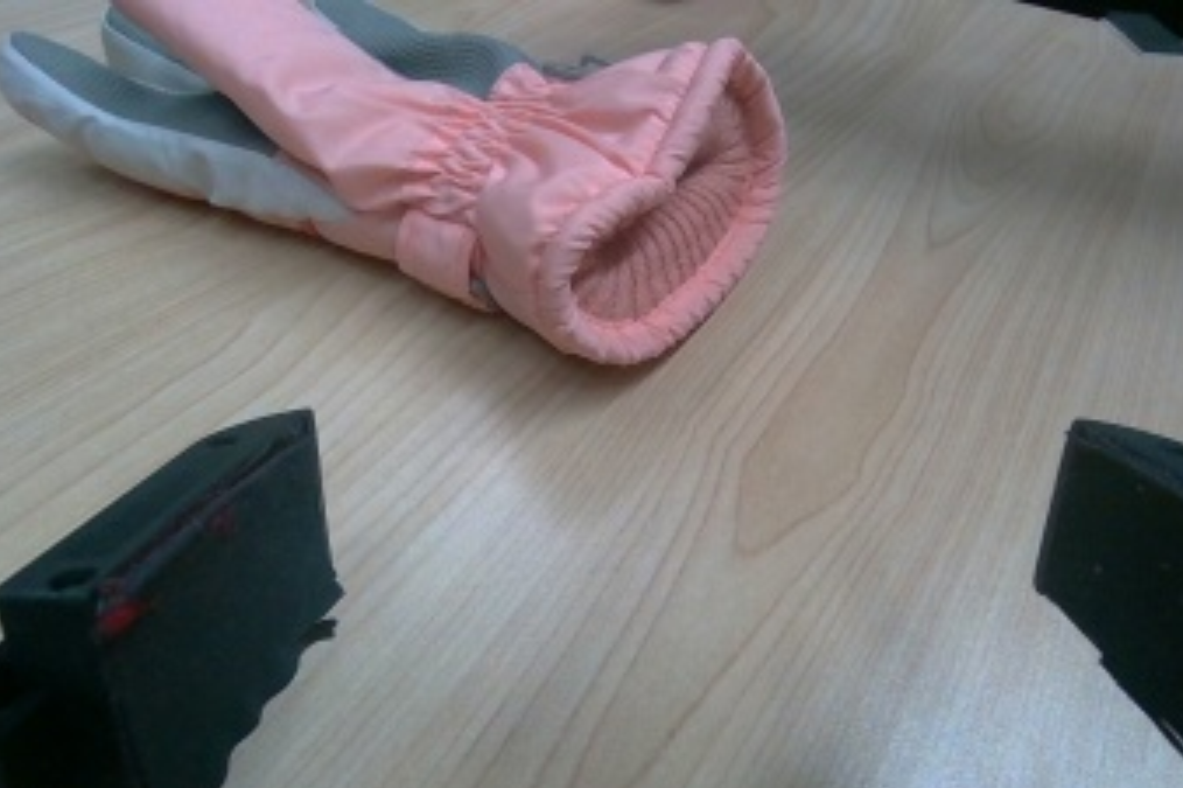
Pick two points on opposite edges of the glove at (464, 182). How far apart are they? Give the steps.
Real size: about 19.4 cm
Edges: (74, 146), (771, 212)
Size in the image = sqrt((771 - 74)^2 + (212 - 146)^2) = 700 px
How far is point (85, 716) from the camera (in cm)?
5.8
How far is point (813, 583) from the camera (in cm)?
14.4
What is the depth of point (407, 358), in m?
0.180
